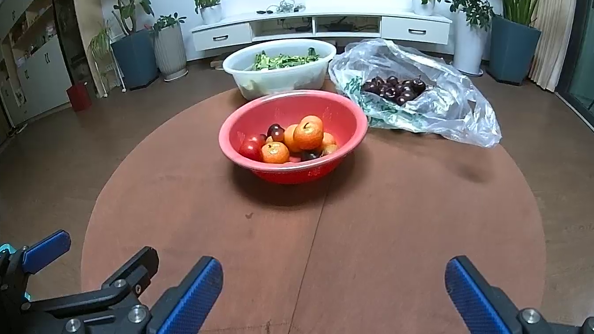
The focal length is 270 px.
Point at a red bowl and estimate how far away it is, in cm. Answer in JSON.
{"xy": [343, 118], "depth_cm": 38.2}
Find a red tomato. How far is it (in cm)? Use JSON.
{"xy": [249, 148], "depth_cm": 34.0}
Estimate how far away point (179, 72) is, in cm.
200.3
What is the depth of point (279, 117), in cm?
41.6
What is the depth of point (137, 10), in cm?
161.9
